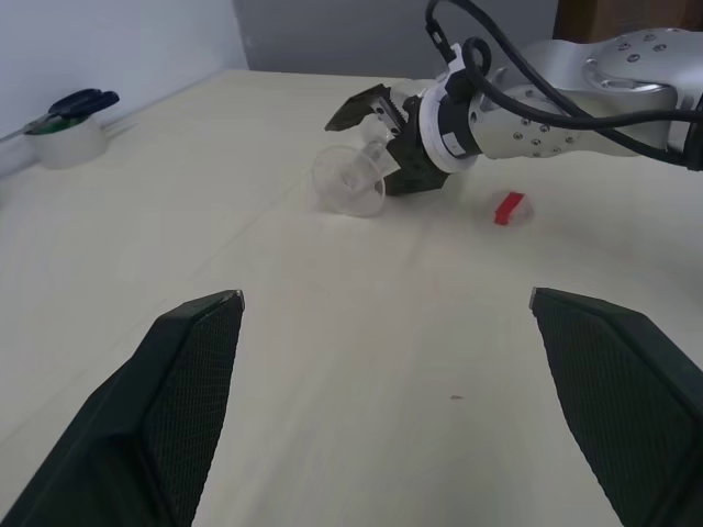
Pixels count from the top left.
Depth of the spot at pixel x=468, y=422 from the viewer? Round it. Answer: 9 inches
How much greater is the camera distance to the spot at pixel x=413, y=448 than to the spot at pixel x=620, y=471? Round it. Answer: 6 inches
Please determine how far apart the spot at pixel x=194, y=488 and the spot at pixel x=413, y=448 are. Round it. Answer: 7 inches
In three-dimensional space, how far apart are the spot at pixel x=664, y=494 and the spot at pixel x=527, y=220? Round it. Answer: 12 inches
Find the distance between the spot at pixel x=527, y=220 and the camera. Round it. Answer: 14 inches
